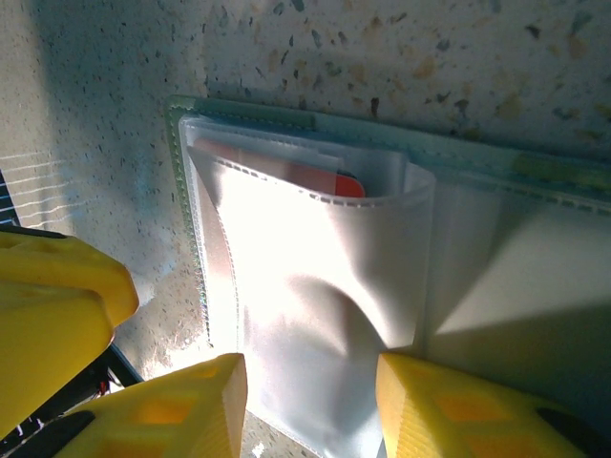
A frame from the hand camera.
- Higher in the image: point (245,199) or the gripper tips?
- Point (245,199).
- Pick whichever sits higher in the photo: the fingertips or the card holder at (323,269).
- The card holder at (323,269).
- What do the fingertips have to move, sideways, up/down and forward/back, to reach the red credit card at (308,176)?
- Left by 0.1 cm, up by 4.7 cm, forward by 0.9 cm.
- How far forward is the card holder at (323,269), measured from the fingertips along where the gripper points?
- 0.5 cm.
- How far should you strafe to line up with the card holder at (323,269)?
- Right by 0.2 cm.
